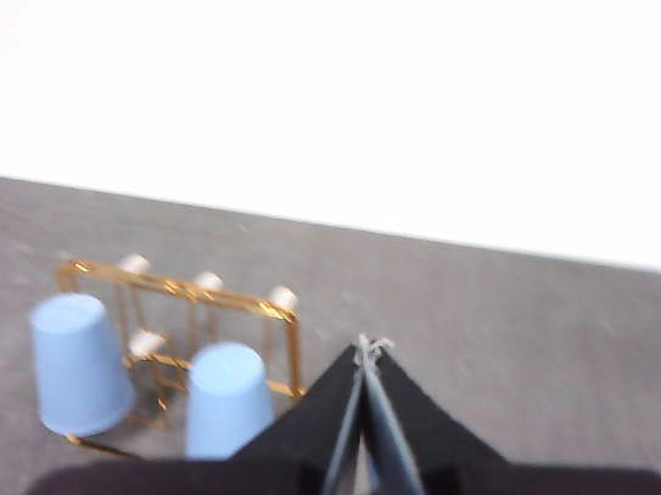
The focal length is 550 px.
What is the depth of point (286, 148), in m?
0.864
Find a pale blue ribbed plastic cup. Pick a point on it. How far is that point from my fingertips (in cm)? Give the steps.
Where the fingertips would meet: pixel (369, 355), depth ≈ 13.4 cm
Pale blue ribbed plastic cup: pixel (83, 382), depth ≈ 47.4 cm
Ahead = object depth − fingertip depth = 47.4 − 13.4 = 34.0 cm
Right of the fingertips ≈ -24.6 cm
Down from the fingertips ≈ 8.8 cm
Straight-line distance = √(ahead² + right² + down²) = √(34.0² + (-24.6)² + 8.8²) = 42.9 cm
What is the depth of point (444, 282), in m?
0.797
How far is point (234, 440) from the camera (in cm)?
43.4
